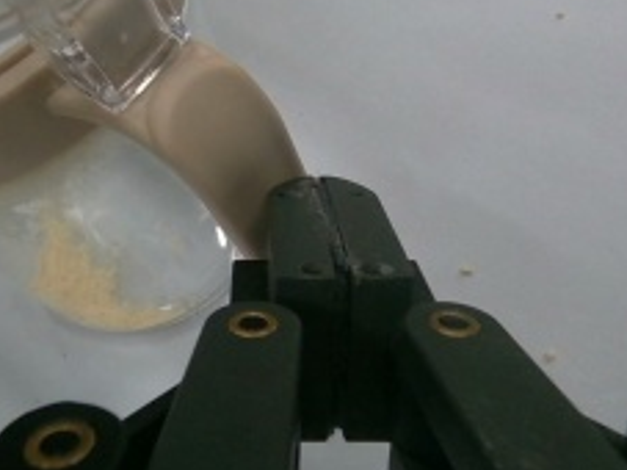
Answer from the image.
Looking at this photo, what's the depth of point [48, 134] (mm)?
Somewhere near 94 mm.

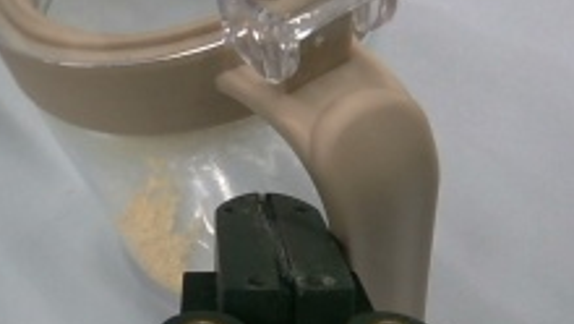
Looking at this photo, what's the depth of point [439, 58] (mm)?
Somewhere near 209 mm.

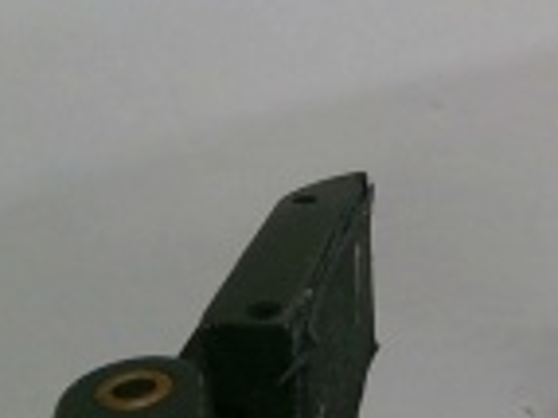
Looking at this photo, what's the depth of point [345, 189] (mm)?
Somewhere near 107 mm.

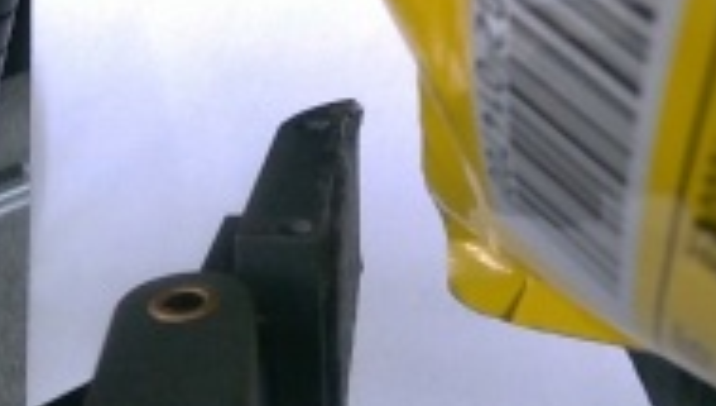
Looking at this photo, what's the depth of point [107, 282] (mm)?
Somewhere near 252 mm.

